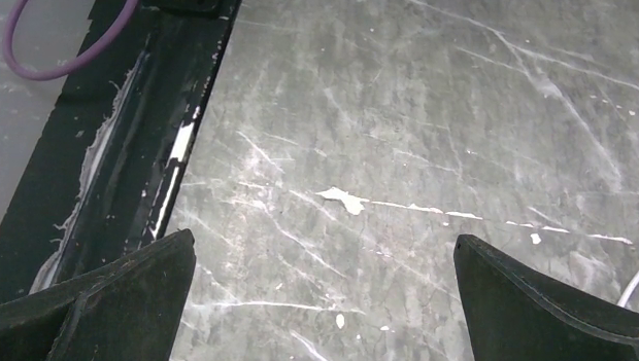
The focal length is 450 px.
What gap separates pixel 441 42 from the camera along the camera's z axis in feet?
1.187

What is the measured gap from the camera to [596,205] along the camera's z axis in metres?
0.299

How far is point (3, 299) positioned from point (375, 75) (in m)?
0.311

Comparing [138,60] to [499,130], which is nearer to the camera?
[499,130]

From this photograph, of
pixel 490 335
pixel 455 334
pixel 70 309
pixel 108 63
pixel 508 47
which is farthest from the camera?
pixel 108 63

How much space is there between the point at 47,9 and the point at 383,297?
1.260ft

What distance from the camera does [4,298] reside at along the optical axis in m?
0.310

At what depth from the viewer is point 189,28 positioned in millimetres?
388

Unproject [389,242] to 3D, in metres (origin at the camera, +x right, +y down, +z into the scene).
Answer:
(0.048, 0.042, 0.304)

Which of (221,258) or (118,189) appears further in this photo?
(118,189)

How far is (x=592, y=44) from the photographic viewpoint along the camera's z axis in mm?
348

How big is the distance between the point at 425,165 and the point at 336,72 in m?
0.105

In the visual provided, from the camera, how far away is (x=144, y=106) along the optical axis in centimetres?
36.2

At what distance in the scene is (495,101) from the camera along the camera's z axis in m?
0.337

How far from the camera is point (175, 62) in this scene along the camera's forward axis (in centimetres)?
37.6

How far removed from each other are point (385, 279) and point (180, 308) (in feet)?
0.584

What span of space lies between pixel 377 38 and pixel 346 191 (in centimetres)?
13.8

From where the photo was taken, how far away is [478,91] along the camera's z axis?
34.2 centimetres

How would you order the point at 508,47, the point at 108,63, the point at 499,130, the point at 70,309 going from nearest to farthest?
1. the point at 70,309
2. the point at 499,130
3. the point at 508,47
4. the point at 108,63

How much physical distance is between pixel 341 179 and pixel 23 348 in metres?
0.261

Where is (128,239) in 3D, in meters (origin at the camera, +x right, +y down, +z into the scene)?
(-0.135, 0.042, 0.322)

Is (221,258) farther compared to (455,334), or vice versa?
(221,258)

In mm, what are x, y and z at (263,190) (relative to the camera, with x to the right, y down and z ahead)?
(-40, 8, 327)
